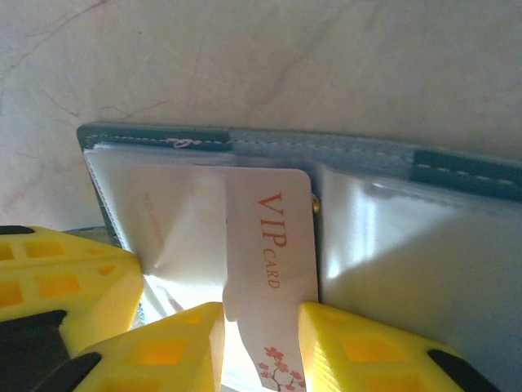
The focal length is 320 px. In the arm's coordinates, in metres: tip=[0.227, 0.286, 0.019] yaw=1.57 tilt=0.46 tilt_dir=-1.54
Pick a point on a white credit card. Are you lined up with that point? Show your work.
White credit card: pixel (273, 246)
Where the gripper would land: (266, 311)
Gap right in the picture ≈ 0.002 m
Gap up in the picture ≈ 0.025 m
Picture right, in the arm's axes = (cos(yaw), sin(yaw)) = (cos(1.57), sin(1.57)) = (0.001, 1.000)
Picture up, in the arm's axes = (-sin(yaw), cos(yaw)) = (-1.000, 0.001)
Move = gap right * picture right + gap up * picture up = 0.002 * (0.001, 1.000) + 0.025 * (-1.000, 0.001) = (-0.025, 0.002) m
Goal = tip + move = (0.227, 0.286) + (-0.025, 0.002) = (0.202, 0.288) m
Distance to move = sqrt((-0.025)^2 + 0.002^2) = 0.025 m
Lined up (within 0.02 m)? 0.025 >= 0.02, so no
